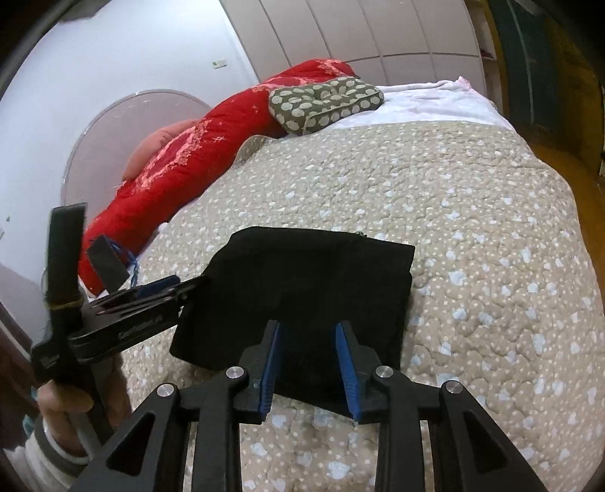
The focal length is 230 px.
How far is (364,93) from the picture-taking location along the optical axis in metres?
0.64

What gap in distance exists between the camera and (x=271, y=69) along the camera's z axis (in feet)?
5.48

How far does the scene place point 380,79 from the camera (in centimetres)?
139.5

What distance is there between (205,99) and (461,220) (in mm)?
2046

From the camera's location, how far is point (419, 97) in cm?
63.7

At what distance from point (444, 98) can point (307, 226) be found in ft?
2.72

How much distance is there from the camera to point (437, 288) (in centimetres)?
17.9

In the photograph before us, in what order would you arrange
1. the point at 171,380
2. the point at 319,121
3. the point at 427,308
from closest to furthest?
the point at 427,308, the point at 171,380, the point at 319,121

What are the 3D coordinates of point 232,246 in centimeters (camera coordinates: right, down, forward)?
(-7.3, -2.2, 23.2)

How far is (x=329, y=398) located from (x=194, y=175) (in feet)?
2.04

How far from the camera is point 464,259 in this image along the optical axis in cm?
18.5

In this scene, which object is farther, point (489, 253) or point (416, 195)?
point (416, 195)

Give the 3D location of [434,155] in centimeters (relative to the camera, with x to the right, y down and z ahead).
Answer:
(22.4, -19.4, 32.3)

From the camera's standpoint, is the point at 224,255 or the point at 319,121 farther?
the point at 319,121

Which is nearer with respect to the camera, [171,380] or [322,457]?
[322,457]

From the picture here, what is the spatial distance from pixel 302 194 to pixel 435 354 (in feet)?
1.01

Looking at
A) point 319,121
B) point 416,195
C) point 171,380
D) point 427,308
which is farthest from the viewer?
point 319,121

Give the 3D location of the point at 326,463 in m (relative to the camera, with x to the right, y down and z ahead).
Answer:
(0.015, 0.136, 0.120)

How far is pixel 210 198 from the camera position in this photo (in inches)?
20.69

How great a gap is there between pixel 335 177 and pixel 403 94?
761 mm

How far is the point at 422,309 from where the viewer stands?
0.570 ft

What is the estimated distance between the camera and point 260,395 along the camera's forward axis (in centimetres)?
7.0

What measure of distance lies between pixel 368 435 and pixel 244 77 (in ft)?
8.61
